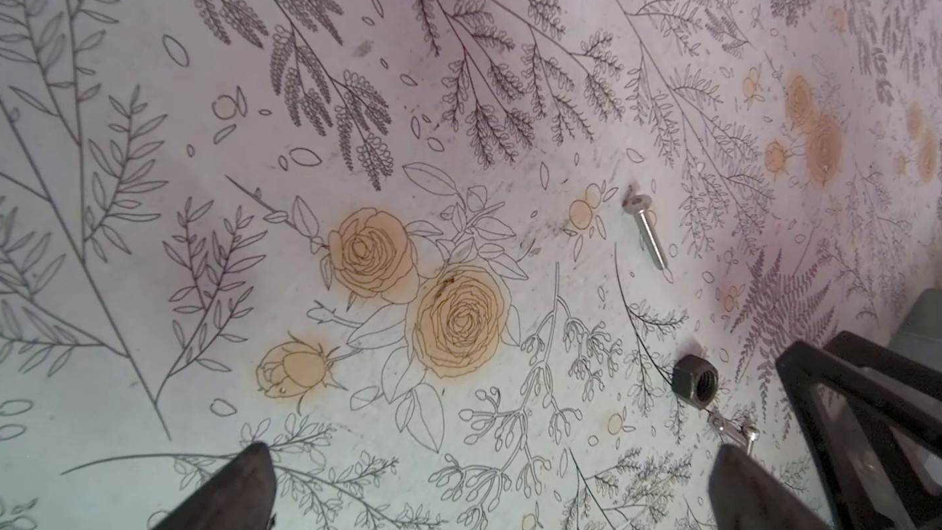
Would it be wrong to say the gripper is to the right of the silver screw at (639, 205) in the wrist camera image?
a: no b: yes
b: yes
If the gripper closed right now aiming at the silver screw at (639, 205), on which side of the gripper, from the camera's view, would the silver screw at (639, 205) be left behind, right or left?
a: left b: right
b: right
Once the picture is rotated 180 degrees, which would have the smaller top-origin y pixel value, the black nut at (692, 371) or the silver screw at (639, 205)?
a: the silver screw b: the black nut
b: the black nut
